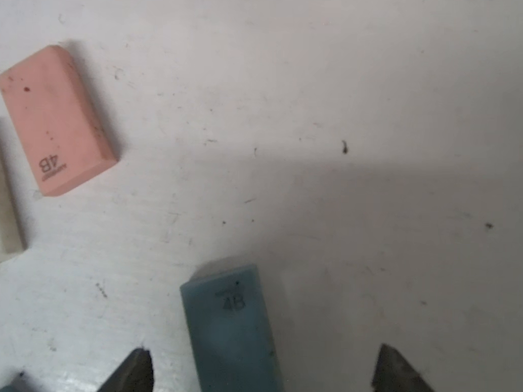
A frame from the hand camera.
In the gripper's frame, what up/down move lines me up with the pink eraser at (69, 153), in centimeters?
Up 4.2cm
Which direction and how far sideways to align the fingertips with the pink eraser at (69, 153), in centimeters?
Left 6.6cm
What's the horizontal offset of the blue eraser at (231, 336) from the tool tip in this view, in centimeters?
Left 1.0cm
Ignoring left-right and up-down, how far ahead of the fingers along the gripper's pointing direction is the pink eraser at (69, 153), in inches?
1.7in
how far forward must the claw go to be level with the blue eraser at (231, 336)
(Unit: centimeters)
1.1cm
